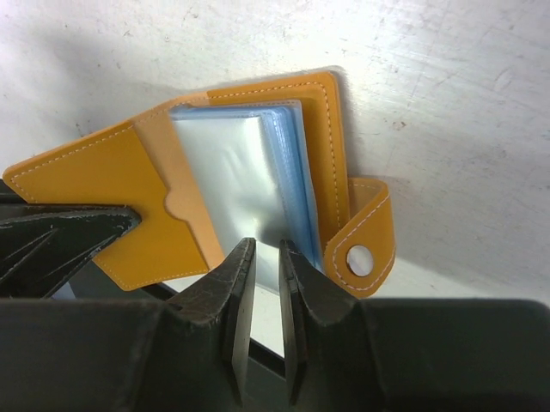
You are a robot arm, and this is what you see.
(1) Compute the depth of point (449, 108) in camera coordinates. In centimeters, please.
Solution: 10.8
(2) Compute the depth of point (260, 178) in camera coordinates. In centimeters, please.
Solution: 13.3
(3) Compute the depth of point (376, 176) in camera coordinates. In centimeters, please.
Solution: 13.3
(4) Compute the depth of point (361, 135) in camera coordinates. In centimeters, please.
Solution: 12.7
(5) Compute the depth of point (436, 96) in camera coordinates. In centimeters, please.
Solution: 10.8
